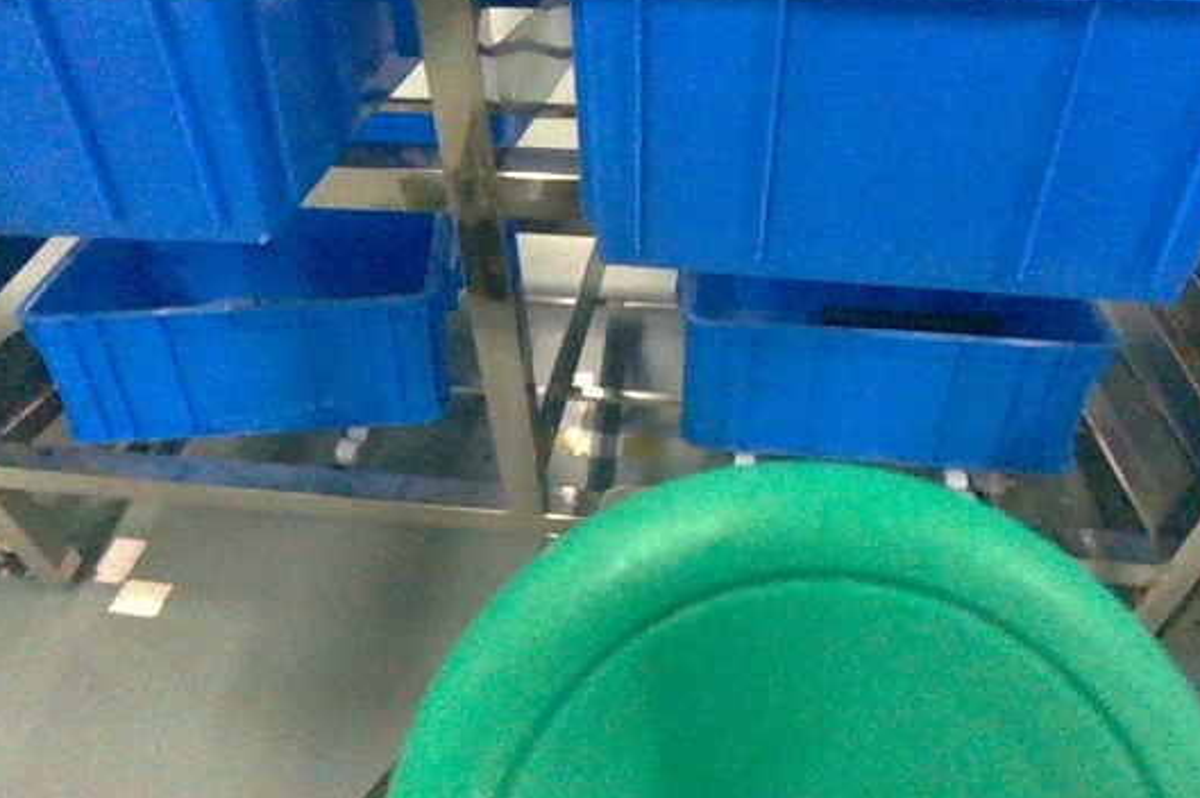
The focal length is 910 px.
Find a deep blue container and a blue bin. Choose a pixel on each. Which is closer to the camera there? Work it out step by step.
Deep blue container: pixel (311, 329), depth ~ 96.3 cm
Blue bin: pixel (965, 69), depth ~ 42.7 cm
Comparison: 42.7 < 96.3
Answer: blue bin
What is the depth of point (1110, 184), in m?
0.452
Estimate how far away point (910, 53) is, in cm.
42.6
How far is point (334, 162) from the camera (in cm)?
66.5
